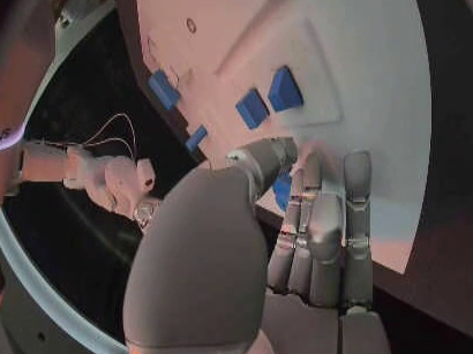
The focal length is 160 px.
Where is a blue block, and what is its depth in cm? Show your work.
Pixel: (284, 92)
Edges: (274, 75), (291, 108)
Apparent size = √((291 − 274)² + (108 − 75)²) = 37 px
Actual size ≈ 2.0 cm
Distance = focal length × actual size ÷ apparent size = 160 × 2.0 ÷ 37 = 8.6 cm
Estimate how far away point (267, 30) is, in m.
0.075
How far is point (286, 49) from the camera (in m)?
0.074
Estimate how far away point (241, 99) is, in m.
0.112
